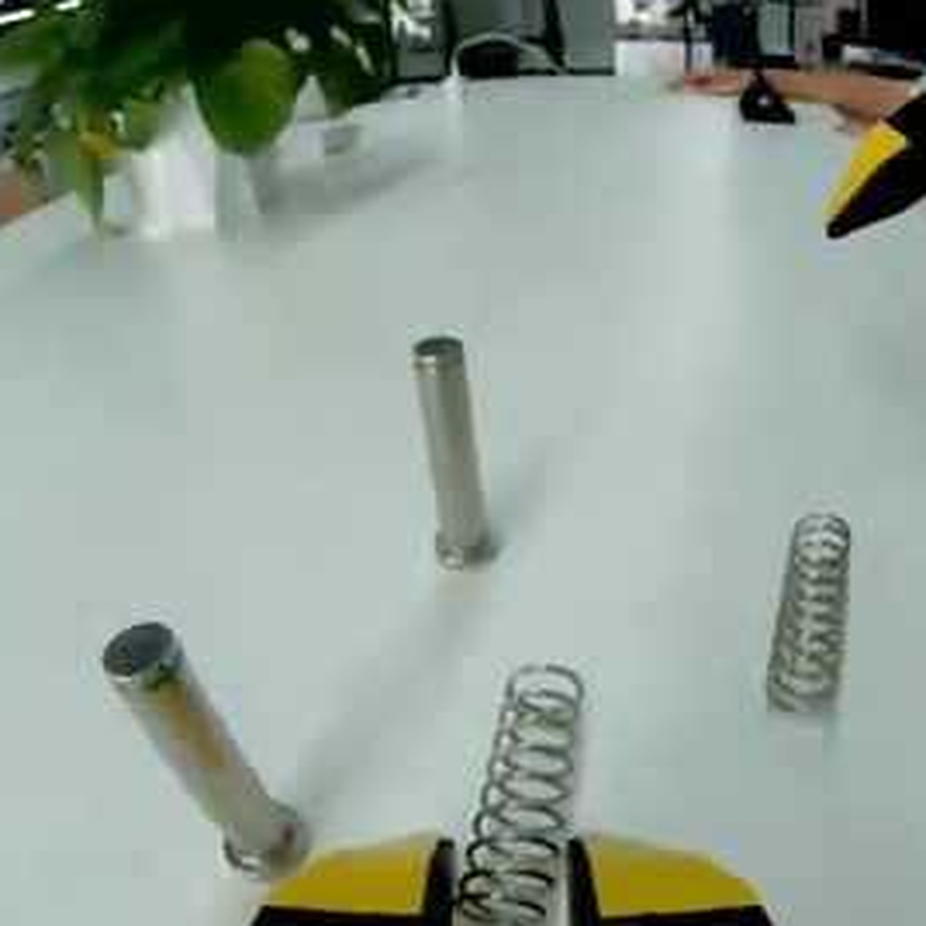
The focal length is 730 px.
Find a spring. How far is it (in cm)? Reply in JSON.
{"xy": [513, 858], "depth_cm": 12.2}
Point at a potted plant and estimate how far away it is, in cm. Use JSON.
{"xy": [174, 53], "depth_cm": 39.1}
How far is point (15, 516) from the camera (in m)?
0.225
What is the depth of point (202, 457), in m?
0.242
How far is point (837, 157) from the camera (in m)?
0.615
